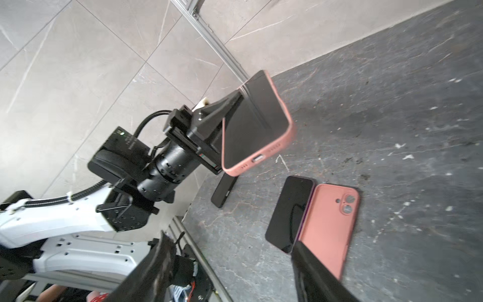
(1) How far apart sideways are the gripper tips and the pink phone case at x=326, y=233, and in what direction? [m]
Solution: right by 0.168 m
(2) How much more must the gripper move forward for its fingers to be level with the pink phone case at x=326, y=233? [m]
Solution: 0.138 m
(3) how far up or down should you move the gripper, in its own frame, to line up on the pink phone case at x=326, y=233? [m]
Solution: down by 0.164 m
